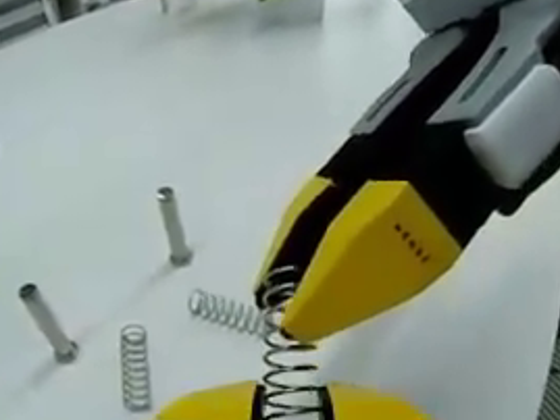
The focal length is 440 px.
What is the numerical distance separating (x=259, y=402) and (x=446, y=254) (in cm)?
6.0

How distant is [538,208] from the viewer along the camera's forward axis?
320 millimetres

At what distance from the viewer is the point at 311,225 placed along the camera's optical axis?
0.456 feet

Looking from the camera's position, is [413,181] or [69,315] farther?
[69,315]

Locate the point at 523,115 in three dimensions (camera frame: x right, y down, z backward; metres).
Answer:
(0.060, -0.023, -0.095)

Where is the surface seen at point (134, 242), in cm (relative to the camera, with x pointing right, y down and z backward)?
(-11.0, 2.5, -32.1)

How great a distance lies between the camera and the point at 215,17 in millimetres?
871

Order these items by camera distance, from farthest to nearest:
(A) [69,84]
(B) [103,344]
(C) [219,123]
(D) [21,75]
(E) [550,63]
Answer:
(D) [21,75], (A) [69,84], (C) [219,123], (B) [103,344], (E) [550,63]

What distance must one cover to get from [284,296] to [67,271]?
9.04 inches

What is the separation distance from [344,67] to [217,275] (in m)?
0.398

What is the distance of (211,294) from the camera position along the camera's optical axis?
0.277 m

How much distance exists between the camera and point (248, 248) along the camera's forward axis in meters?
0.310

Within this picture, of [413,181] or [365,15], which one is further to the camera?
[365,15]

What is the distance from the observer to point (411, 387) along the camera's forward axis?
0.215 meters

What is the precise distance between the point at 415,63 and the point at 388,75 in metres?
0.413

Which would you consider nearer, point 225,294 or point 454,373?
point 454,373

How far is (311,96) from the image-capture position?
0.505m

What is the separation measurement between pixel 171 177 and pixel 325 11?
0.638 metres

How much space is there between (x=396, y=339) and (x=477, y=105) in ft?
0.570

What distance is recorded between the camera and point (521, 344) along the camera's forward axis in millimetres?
226

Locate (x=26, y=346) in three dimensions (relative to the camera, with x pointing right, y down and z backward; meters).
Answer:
(-0.166, 0.091, -0.244)

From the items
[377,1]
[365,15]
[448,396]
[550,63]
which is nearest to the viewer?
[550,63]

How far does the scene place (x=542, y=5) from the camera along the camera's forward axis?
10.5 centimetres
